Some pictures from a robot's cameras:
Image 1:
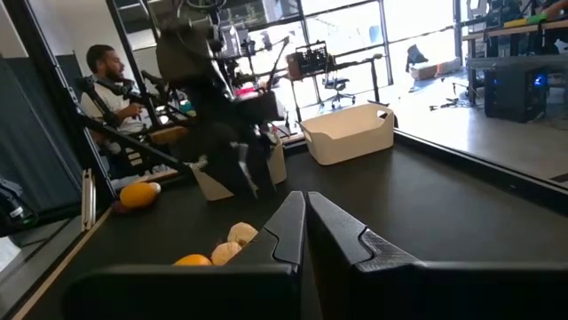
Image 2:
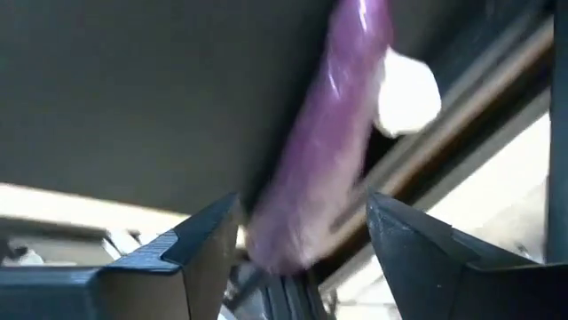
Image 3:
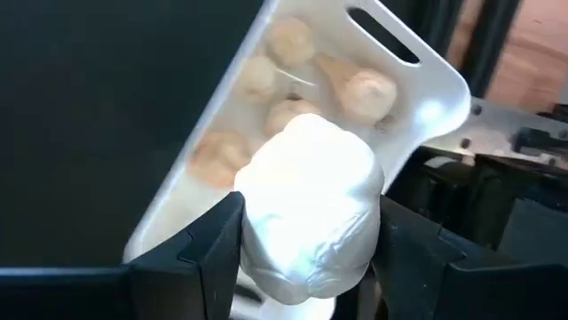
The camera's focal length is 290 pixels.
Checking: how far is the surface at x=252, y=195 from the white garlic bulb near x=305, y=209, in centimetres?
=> 2 cm.
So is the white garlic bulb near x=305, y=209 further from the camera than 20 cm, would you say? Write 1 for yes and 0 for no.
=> 0
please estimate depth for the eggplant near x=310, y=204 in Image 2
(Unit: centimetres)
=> 16 cm.
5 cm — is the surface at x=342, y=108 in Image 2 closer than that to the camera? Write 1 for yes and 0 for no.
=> 0
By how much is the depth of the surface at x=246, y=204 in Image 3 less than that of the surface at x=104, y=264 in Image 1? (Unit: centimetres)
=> 37 cm.
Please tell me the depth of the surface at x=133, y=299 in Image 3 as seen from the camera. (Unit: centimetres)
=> 4 cm.
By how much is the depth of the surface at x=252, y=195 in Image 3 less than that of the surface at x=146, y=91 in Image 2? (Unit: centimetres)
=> 5 cm.
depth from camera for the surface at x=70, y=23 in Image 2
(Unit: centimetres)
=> 11 cm.
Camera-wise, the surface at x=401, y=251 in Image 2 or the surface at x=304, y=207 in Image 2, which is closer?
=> The surface at x=401, y=251 in Image 2.
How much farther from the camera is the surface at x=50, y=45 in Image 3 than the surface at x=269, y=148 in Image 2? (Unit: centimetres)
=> 3 cm.
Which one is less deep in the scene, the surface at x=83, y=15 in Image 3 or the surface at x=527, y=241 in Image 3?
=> The surface at x=527, y=241 in Image 3.
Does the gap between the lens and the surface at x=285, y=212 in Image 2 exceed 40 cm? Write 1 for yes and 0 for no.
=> 0
